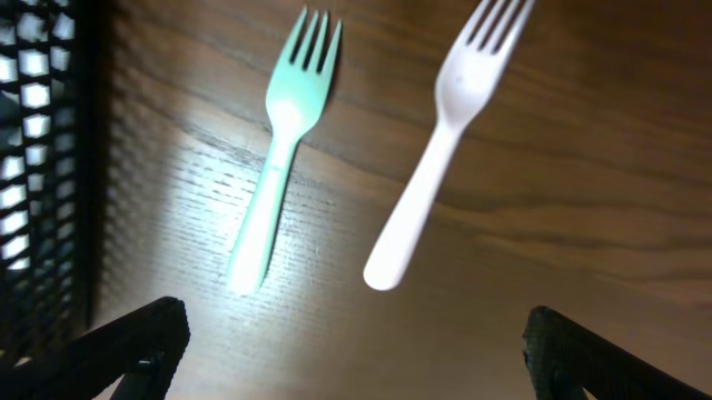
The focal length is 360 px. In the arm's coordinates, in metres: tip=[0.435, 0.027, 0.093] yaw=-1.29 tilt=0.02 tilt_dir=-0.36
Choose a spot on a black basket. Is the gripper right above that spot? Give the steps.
Black basket: at (48, 46)
Where the gripper would land: (351, 185)
Offset right in the picture ≈ -0.113 m
Offset up in the picture ≈ 0.069 m
Picture right, in the arm's axes = (cos(yaw), sin(yaw)) = (cos(-1.29), sin(-1.29)) = (0.277, -0.961)
Picture up, in the arm's axes = (-sin(yaw), cos(yaw)) = (0.961, 0.277)
Move = offset right × picture right + offset up × picture up = -0.113 × (0.277, -0.961) + 0.069 × (0.961, 0.277) = (0.035, 0.128) m
New position = tip + move = (0.435, 0.027) + (0.035, 0.128) = (0.470, 0.155) m
Length of the move = √(0.035² + 0.128²) = 0.133 m
Lined up (within 0.02 m)? 0.133 ≥ 0.02, so no
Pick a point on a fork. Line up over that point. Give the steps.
Fork: at (483, 46)
Where the gripper would land: (351, 185)
Offset right in the picture ≈ 0.058 m
Offset up in the picture ≈ 0.069 m
Picture right, in the arm's axes = (cos(yaw), sin(yaw)) = (cos(-1.29), sin(-1.29)) = (0.277, -0.961)
Picture up, in the arm's axes = (-sin(yaw), cos(yaw)) = (0.961, 0.277)
Move = offset right × picture right + offset up × picture up = 0.058 × (0.277, -0.961) + 0.069 × (0.961, 0.277) = (0.082, -0.037) m
New position = tip + move = (0.435, 0.027) + (0.082, -0.037) = (0.517, -0.010) m
Length of the move = √(0.082² + (-0.037)²) = 0.090 m
Lined up before the move (within 0.02 m)? 0.090 ≥ 0.02, so no
